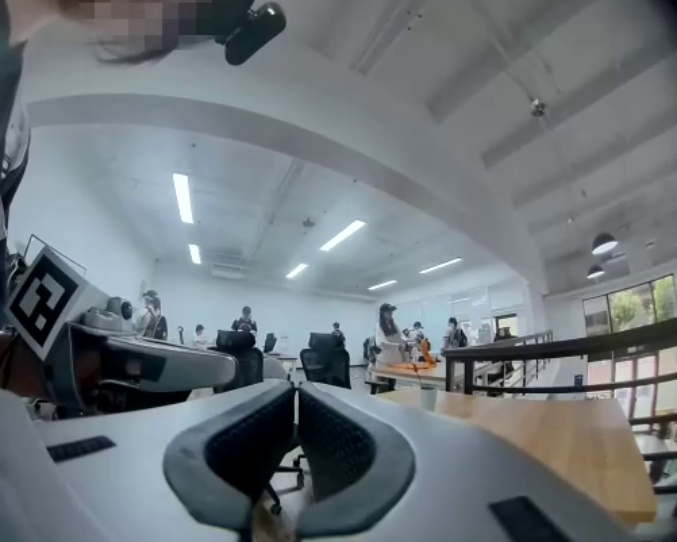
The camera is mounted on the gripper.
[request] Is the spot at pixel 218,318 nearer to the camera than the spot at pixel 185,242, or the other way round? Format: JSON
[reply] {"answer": "spot at pixel 185,242"}
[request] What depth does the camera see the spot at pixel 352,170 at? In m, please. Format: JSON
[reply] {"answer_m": 1.36}
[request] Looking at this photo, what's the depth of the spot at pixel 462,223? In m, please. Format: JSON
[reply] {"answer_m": 2.04}
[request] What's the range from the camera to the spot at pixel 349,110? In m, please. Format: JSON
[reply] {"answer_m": 1.37}
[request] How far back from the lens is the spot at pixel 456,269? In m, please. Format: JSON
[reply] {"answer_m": 6.11}
